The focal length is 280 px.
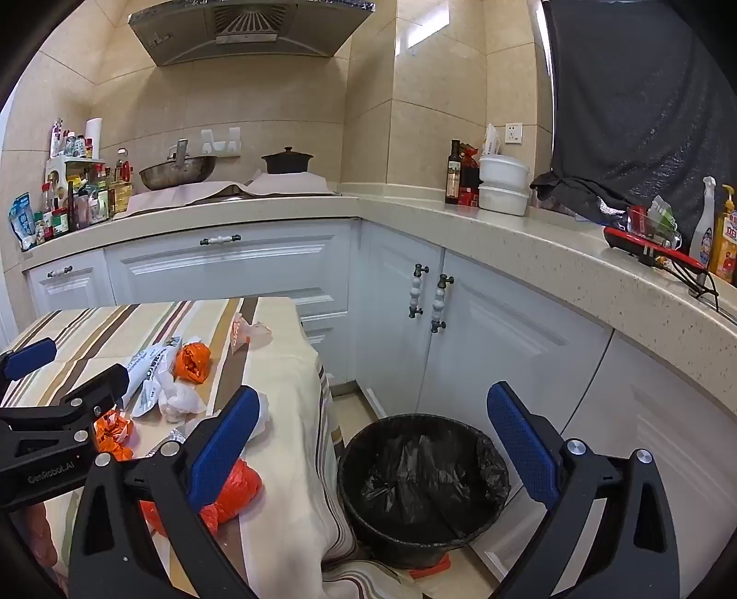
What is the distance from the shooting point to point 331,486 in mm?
314

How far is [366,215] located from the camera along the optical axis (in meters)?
0.754

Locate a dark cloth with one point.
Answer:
(645, 115)

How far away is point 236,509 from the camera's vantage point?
148 millimetres

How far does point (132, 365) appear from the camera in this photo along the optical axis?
252 millimetres

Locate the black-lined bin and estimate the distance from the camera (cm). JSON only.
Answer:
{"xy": [424, 489], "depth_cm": 43.6}

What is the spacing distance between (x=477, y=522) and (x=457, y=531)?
3.2 centimetres

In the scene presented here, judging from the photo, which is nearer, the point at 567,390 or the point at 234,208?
the point at 567,390

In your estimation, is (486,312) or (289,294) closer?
(486,312)

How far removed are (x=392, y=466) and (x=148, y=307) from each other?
23.20 inches

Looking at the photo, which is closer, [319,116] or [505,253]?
[505,253]

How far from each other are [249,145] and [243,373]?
116.7 centimetres

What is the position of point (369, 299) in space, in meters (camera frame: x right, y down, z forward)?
(-0.011, -0.031, 0.856)

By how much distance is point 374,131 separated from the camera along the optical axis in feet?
2.978

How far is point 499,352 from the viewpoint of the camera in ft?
1.375

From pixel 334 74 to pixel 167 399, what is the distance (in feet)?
4.905

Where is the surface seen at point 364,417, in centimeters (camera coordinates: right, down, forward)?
(-3.3, 40.9, 102.6)

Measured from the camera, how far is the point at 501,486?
34.6 cm

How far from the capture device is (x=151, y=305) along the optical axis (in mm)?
459
